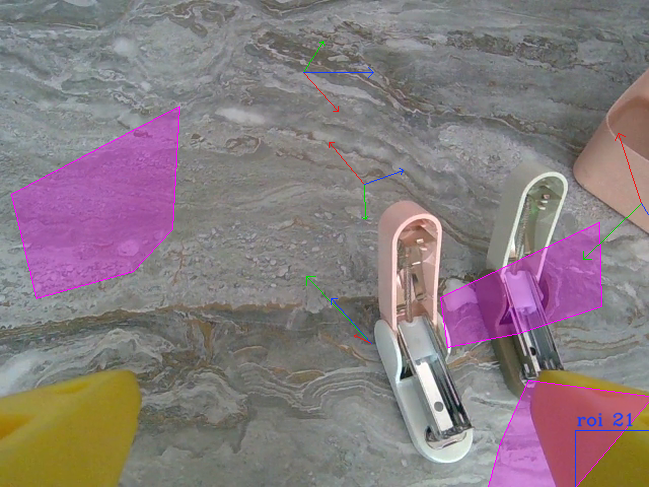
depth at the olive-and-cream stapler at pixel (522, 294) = 0.20 metres
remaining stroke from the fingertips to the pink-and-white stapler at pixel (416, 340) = 0.08 metres
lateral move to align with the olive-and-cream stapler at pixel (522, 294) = Right 0.09 metres
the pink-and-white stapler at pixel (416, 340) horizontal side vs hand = Right
